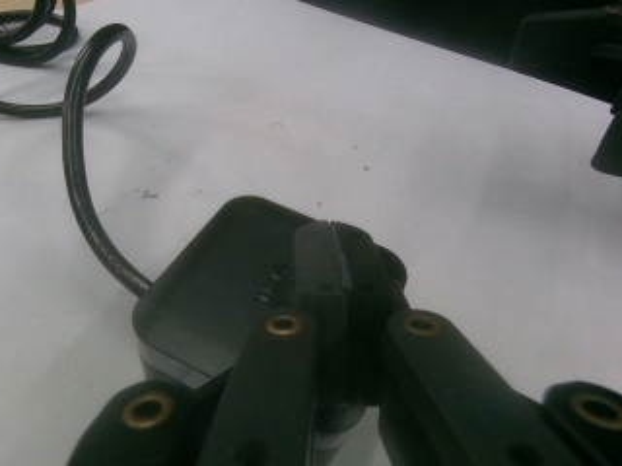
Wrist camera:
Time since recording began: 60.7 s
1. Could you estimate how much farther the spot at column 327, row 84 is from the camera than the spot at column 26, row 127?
9.7 centimeters.
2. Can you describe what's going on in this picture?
A black gripper with brass-coloured rings at its joints reaches over a dark, rounded boxy object on a pale surface. A dark cable runs from the object and loops away to the upper left. Part of another dark object shows at the upper right.
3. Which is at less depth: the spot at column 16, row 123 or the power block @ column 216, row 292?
The power block @ column 216, row 292.
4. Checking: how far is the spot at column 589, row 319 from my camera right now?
20.3 centimeters.
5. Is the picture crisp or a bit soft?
A bit soft and grainy
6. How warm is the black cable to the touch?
Can't tell from a photo
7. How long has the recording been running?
60.7 s
